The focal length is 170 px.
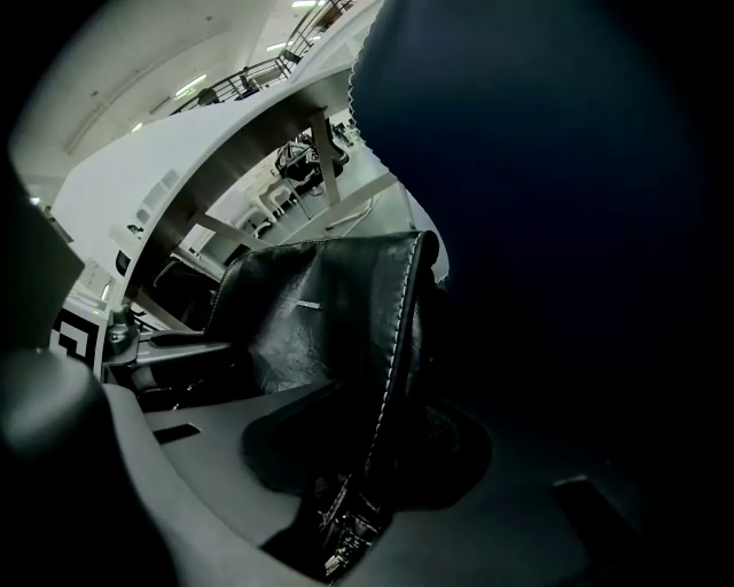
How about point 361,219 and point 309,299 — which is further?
point 361,219

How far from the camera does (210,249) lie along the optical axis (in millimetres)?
2413

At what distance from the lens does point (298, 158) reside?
1.009 m

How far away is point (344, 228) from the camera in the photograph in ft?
4.546

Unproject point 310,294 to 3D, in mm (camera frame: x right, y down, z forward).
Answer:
(-43, -1, 125)

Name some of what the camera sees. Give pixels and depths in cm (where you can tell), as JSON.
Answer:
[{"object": "bag", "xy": [304, 326], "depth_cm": 12.4}, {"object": "stitched strap", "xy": [389, 380]}]

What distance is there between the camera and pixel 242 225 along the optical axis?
8.316ft

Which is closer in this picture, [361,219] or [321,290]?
[321,290]

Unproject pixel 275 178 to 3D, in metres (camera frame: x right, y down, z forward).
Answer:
(-1.513, -1.913, 2.338)

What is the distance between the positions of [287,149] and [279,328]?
60.56 inches

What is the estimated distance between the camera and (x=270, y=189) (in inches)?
95.82

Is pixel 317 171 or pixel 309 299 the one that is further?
pixel 317 171

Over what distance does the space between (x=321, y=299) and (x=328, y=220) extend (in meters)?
0.532

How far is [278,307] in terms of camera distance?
0.137 meters

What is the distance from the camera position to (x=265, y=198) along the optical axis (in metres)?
2.499

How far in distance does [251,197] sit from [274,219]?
541mm

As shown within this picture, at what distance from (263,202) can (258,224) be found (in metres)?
0.390

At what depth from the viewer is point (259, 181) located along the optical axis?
89.40 inches
